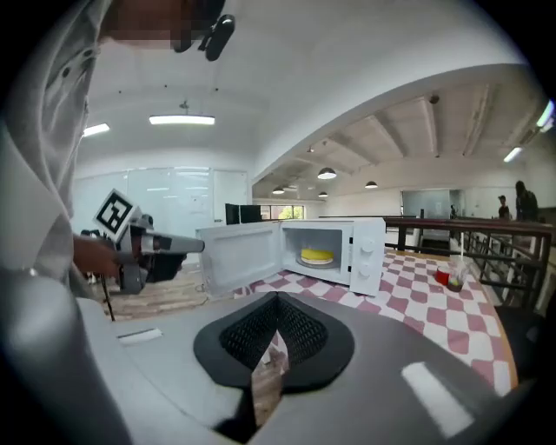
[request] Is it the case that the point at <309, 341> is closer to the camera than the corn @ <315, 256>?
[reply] Yes
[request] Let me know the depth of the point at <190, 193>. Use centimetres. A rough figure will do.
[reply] 283 cm
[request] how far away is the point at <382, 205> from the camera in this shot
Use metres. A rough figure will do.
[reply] 4.45 m
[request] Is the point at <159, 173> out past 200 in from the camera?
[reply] No
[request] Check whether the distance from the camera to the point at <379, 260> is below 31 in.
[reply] Yes
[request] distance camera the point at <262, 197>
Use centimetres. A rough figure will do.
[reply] 516 cm
